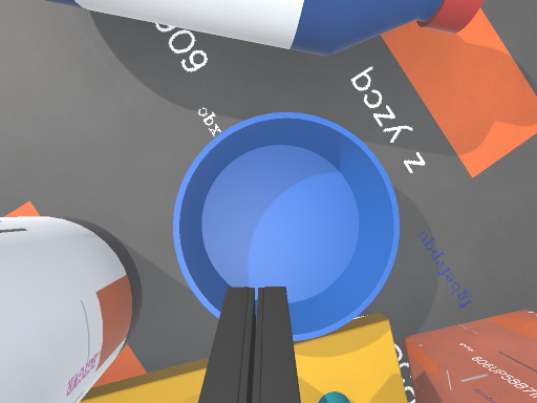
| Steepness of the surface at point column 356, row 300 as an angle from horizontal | 77° |
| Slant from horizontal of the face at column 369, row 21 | 74° |
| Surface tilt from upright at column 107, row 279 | 0° |
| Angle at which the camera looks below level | 85° |
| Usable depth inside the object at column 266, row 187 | 2.3 cm |
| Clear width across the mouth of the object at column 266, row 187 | 8.2 cm |
